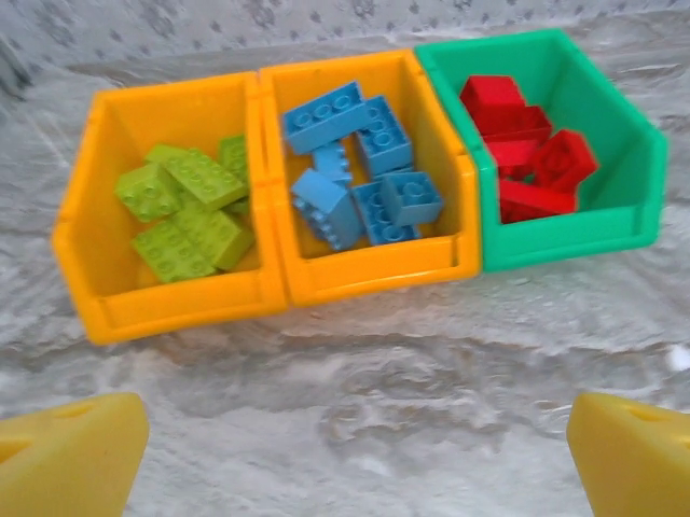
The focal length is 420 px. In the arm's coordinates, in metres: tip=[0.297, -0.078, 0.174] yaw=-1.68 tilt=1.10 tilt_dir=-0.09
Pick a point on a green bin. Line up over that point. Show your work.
Green bin: pixel (566, 232)
Where the gripper would land: (368, 510)
Error right in the image ≈ 0.129 m
Error up in the image ≈ 0.146 m
Image right, in the arm's axes = (cos(yaw), sin(yaw)) = (cos(-1.68), sin(-1.68)) = (-0.109, -0.994)
Image up, in the arm's axes = (-sin(yaw), cos(yaw)) = (0.994, -0.109)
Move = error right × image right + error up × image up = 0.129 × (-0.109, -0.994) + 0.146 × (0.994, -0.109) = (0.131, -0.144) m
New position = tip + move = (0.297, -0.078) + (0.131, -0.144) = (0.428, -0.222) m
Length of the move = √(0.131² + (-0.144)²) = 0.195 m
Lined up already (within 0.02 m)? 0.195 ≥ 0.02, so no
